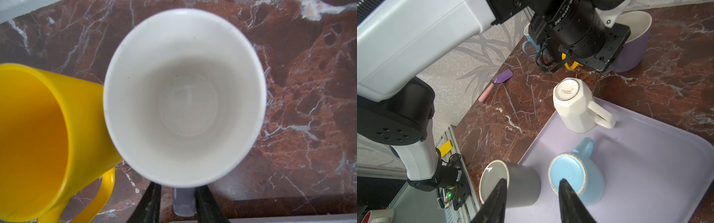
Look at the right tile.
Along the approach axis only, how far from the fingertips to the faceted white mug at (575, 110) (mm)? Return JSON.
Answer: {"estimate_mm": 146}
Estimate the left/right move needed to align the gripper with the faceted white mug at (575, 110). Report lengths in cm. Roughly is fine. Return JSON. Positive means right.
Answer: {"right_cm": 8}
